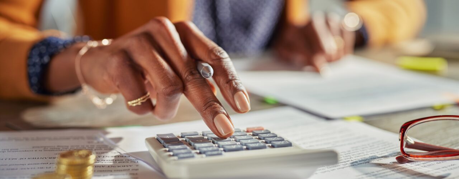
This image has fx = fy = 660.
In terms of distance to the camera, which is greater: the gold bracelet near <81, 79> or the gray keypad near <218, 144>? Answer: Looks like the gold bracelet.
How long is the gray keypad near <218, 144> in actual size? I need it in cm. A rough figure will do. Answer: Approximately 8 centimeters.
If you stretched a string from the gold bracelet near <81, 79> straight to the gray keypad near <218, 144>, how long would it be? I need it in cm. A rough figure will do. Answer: Estimated: 23 centimeters.
